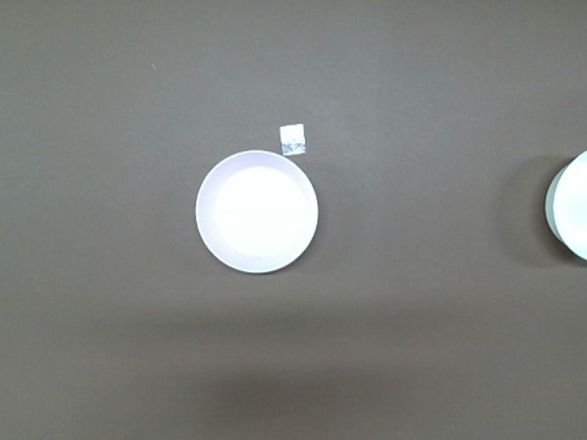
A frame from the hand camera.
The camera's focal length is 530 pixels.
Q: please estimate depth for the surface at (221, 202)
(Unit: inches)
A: 22.1 in.
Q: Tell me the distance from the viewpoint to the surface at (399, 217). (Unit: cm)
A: 56.3 cm.
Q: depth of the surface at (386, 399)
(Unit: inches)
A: 22.3 in.
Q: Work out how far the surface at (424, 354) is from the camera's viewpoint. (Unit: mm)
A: 565 mm.
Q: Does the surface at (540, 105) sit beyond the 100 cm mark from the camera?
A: No.
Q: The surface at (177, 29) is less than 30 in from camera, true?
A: Yes.
